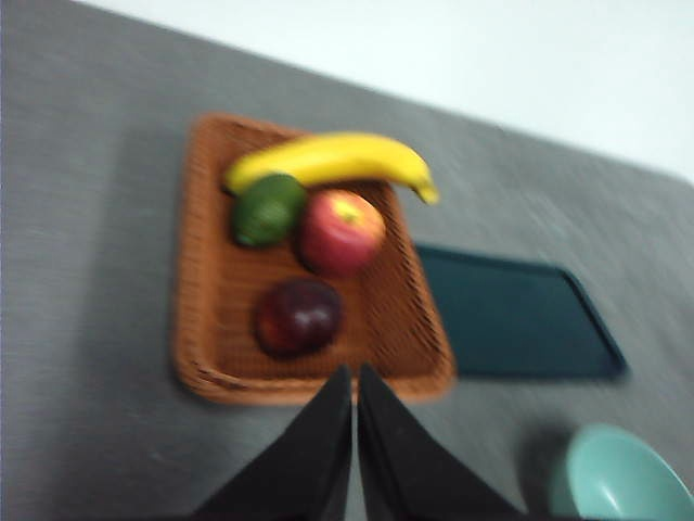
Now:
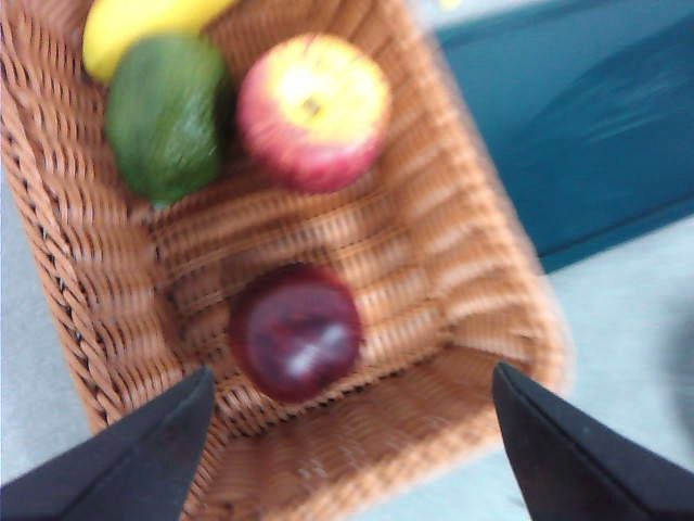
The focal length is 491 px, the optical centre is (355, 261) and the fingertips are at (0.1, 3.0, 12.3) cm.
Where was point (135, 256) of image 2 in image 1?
[219, 262]
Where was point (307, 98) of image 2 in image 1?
[347, 214]
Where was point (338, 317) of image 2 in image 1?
[329, 305]
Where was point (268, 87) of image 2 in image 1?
[330, 203]
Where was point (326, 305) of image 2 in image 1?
[325, 296]
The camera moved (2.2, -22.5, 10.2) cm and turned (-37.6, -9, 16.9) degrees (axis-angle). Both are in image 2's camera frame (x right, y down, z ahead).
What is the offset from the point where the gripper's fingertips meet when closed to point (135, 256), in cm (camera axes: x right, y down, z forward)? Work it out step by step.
Same point in image 1: (219, 262)
Lens distortion: small
Without the rotation = (219, 262) rotated by (37.6, 9, -16.9) degrees = (233, -62)
Parallax in y = -62 − 256 = -318 px
Pixels from centre = -62 − 261 = -323 px
Depth = (focal length × move down − pixels from centre × move ahead) / parallax = (491 × (-22.5) − (-323) × 10.2) / (-318) = (-11047.5 − (-3294.6)) / (-318) = -7752.9 / (-318) = 24.4 cm
Right of the camera = (x − centre x) × depth / focal length = (135 − 355) × 24.4 / 491 = -10.9 cm
Down from the camera = (y − centre y) × depth / focal length = (256 − 261) × 24.4 / 491 = -0.2 cm
Offset = (right, down, depth) − fingertips = (-10.9, -0.2, 24.4) − (0.1, 3.0, 12.3) = (-11.0, -3.2, 12.1) cm
Would closing now pinch that exact spot? no
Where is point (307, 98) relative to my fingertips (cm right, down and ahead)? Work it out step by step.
Same point in image 1: (347, 214)
Lens distortion: small
Without the rotation = (347, 214) rotated by (37.6, 9, -16.9) degrees = (358, -202)
Parallax in y = -202 − 98 = -300 px
Pixels from centre = -202 − 261 = -463 px
Depth = (focal length × move down − pixels from centre × move ahead) / parallax = (491 × (-22.5) − (-463) × 10.2) / (-300) = (-11047.5 − (-4722.6)) / (-300) = -6324.9 / (-300) = 21.1 cm
Right of the camera = (x − centre x) × depth / focal length = (307 − 355) × 21.1 / 491 = -2.1 cm
Down from the camera = (y − centre y) × depth / focal length = (98 − 261) × 21.1 / 491 = -7.0 cm
Offset = (right, down, depth) − fingertips = (-2.1, -7.0, 21.1) − (0.1, 3.0, 12.3) = (-2.2, -10.0, 8.8) cm
Would closing now pinch that exact spot? no
